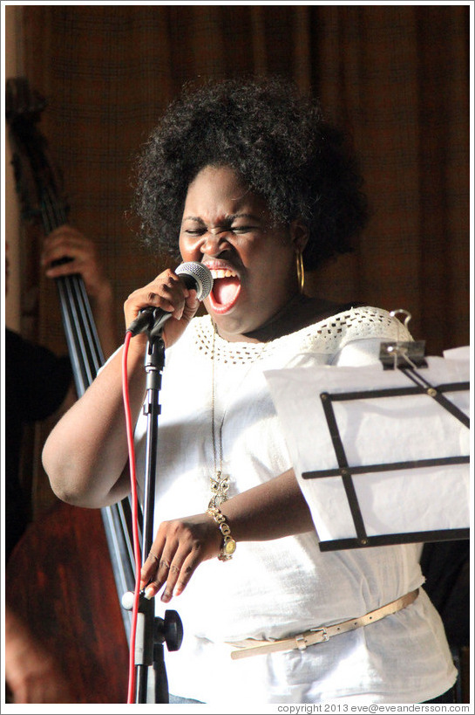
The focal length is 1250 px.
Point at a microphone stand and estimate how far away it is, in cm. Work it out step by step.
Position in the image: (145, 613)
Endpoints: (151, 317), (156, 702)
Size in pixels = sqrt((156 - 151)**2 + (702 - 317)**2) = 385 px
Actual size ~ 47.1 cm
Depth = focal length * actual size / size in pixels = 1250 * 47.1 / 385 = 152.9 cm
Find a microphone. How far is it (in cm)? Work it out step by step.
Position in the image: (161, 316)
Endpoints: (132, 335), (207, 268)
Size in pixels = sqrt((207 - 132)**2 + (335 - 268)**2) = 101 px
Actual size ~ 13.6 cm
Depth = focal length * actual size / size in pixels = 1250 * 13.6 / 101 = 168.3 cm
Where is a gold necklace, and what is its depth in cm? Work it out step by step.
Position in the image: (219, 477)
Endpoints: (213, 323), (217, 506)
Size in pixels = sqrt((217 - 213)**2 + (506 - 323)**2) = 183 px
Actual size ~ 26.0 cm
Depth = focal length * actual size / size in pixels = 1250 * 26.0 / 183 = 177.6 cm
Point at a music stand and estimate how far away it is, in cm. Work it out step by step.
Position in the image: (379, 448)
Endpoints: (322, 367), (445, 539)
Size in pixels = sqrt((445 - 322)**2 + (539 - 367)**2) = 211 px
Actual size ~ 25.1 cm
Depth = focal length * actual size / size in pixels = 1250 * 25.1 / 211 = 148.7 cm
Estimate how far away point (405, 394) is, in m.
1.464
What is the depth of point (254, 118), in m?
2.001
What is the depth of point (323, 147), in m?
2.052
